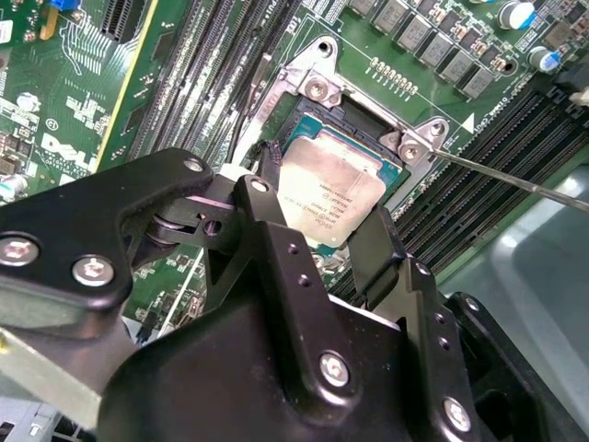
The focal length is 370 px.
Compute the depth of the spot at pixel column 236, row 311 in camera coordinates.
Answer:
about 7.3 cm
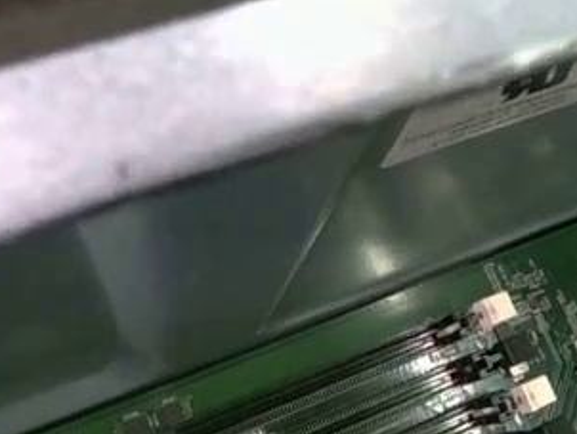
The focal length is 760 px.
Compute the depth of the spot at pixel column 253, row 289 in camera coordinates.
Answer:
about 12.2 cm
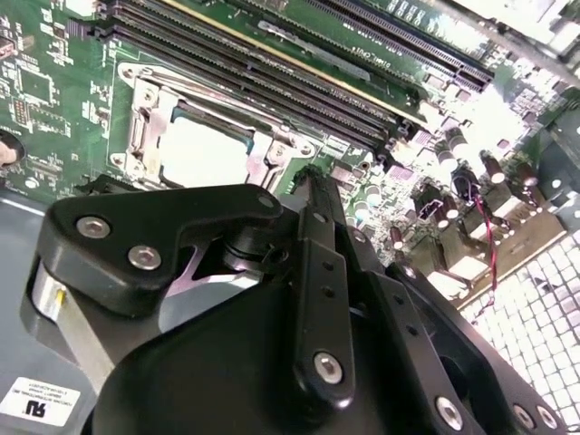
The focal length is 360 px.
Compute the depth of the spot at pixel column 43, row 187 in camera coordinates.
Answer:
about 23.2 cm
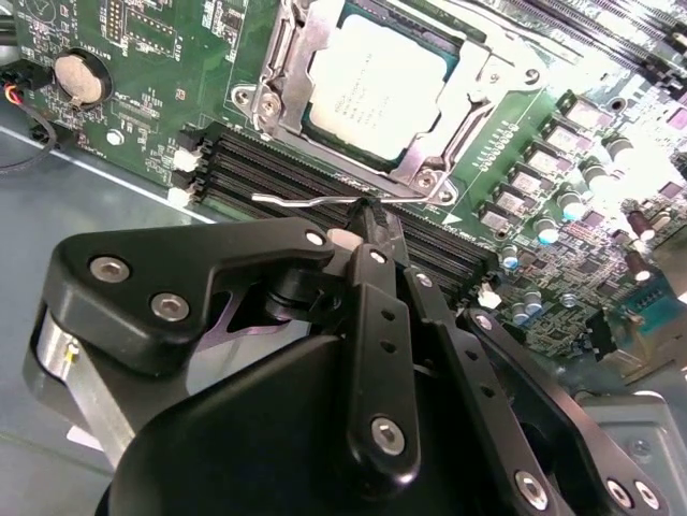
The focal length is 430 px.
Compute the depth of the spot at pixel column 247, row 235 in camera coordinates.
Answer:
about 10.2 cm
